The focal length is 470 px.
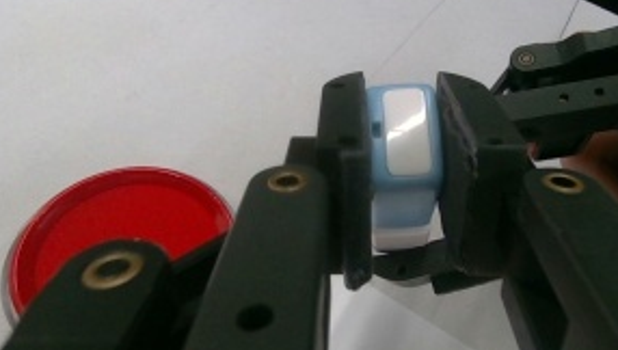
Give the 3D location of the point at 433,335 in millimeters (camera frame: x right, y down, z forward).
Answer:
(52, 67, 191)

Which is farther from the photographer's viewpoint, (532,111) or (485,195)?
(532,111)

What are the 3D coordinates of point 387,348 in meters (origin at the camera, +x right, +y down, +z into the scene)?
(0.032, 0.069, 0.186)

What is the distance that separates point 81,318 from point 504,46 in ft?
1.09

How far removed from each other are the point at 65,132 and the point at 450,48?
0.23 m

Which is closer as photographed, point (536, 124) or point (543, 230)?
point (543, 230)

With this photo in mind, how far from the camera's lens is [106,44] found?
10.34 inches

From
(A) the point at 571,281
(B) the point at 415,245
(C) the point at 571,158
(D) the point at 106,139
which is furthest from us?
(D) the point at 106,139

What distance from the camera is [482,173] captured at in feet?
0.26

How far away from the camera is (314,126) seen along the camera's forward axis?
0.821 feet

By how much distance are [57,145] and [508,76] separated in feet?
0.63

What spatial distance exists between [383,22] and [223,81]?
0.12 meters

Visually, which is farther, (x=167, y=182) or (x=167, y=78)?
(x=167, y=78)

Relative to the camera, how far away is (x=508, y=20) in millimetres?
343

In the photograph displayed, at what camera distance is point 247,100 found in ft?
0.83

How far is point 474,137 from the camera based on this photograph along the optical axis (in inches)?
3.22

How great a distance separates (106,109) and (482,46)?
0.795 ft

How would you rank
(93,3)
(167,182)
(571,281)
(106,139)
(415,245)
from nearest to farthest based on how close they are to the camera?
1. (571,281)
2. (415,245)
3. (167,182)
4. (106,139)
5. (93,3)

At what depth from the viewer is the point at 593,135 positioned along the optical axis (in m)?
0.14

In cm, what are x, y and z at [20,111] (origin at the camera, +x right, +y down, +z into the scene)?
(-13.0, -2.9, 22.9)

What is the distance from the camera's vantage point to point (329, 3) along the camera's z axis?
319 mm

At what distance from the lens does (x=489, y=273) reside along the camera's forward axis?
0.298ft
